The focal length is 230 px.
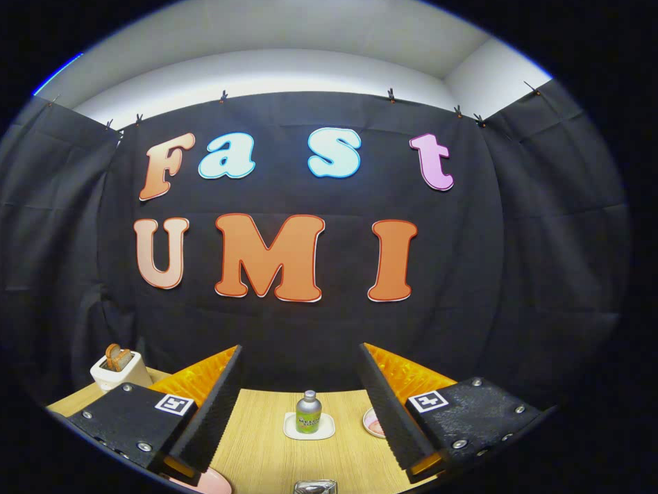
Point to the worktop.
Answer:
(261,440)

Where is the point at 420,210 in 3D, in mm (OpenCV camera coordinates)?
(320, -145, 742)

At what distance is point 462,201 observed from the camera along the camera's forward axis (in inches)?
29.79

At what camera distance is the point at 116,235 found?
2.150 feet

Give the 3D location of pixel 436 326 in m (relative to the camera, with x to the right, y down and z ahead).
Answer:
(0.410, 0.328, 0.732)

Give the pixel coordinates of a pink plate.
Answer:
(212, 483)

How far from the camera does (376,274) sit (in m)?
0.73

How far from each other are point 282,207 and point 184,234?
0.38m

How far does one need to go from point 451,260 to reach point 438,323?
0.879 ft

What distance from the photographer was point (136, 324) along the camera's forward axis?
26.88 inches

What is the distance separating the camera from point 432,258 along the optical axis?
29.10 inches

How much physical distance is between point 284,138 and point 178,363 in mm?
1122

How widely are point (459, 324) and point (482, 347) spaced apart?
0.24 meters

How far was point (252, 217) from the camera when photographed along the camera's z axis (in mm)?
708

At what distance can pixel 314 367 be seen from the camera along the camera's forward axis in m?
0.71

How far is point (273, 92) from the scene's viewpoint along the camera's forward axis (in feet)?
2.42
